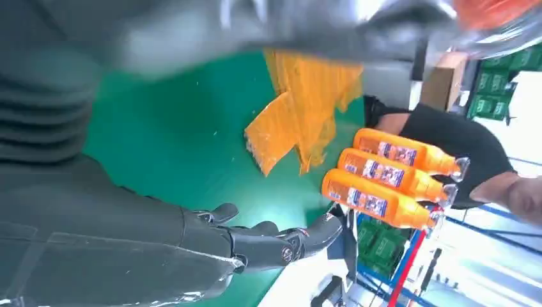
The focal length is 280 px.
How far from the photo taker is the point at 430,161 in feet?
2.36

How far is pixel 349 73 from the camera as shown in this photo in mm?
691

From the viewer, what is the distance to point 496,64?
94.80 inches

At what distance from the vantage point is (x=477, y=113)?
271.7 cm

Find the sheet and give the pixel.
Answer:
(300,109)

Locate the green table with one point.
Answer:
(192,141)

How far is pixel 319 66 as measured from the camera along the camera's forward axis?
580 millimetres
